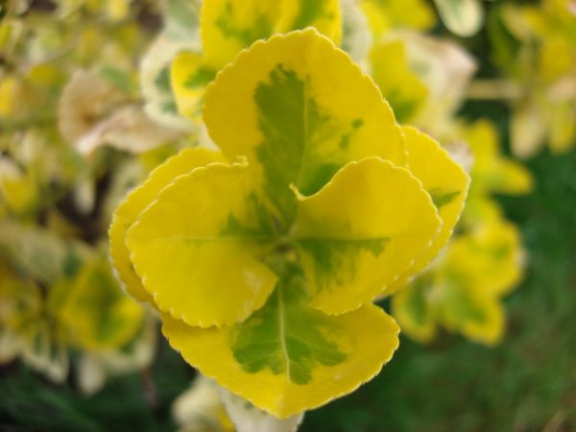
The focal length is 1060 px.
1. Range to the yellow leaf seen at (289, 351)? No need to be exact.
14 cm
